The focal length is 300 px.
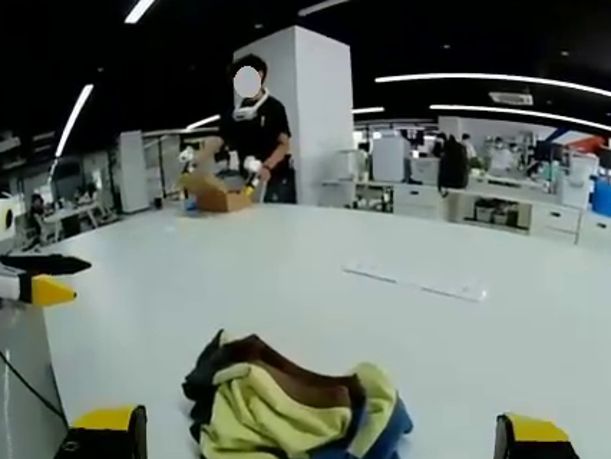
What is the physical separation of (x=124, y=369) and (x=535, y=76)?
231.57 inches

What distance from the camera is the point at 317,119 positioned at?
10.596ft

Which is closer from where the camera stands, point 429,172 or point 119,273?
point 119,273

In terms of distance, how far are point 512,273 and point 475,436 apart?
483mm

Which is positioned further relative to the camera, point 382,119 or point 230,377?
point 382,119

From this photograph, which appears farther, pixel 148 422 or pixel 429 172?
pixel 429 172

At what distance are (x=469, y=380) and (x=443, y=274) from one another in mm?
326

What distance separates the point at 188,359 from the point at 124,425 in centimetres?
30.8

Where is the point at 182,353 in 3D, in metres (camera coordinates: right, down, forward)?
(-0.166, 0.161, 0.359)

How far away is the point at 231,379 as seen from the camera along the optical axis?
0.800 feet

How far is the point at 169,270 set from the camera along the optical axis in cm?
70.0

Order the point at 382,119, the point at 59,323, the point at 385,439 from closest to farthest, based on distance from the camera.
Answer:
1. the point at 385,439
2. the point at 59,323
3. the point at 382,119

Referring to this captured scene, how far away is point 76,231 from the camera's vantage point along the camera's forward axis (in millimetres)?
4228

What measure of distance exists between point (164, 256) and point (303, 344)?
2.002ft

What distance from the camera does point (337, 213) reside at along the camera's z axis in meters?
1.259

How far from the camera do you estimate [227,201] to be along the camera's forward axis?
141.0cm

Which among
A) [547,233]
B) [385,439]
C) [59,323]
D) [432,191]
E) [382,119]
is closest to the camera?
[385,439]

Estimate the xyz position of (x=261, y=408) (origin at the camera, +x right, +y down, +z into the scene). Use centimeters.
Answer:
(-3.7, 14.2, 21.2)

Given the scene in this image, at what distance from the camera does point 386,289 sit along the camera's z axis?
1.752 ft

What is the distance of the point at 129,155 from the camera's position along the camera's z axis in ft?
16.858

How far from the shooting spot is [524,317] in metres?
0.386

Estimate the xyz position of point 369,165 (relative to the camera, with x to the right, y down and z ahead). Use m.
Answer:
(0.582, -0.600, 2.737)

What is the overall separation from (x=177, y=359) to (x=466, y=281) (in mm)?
529
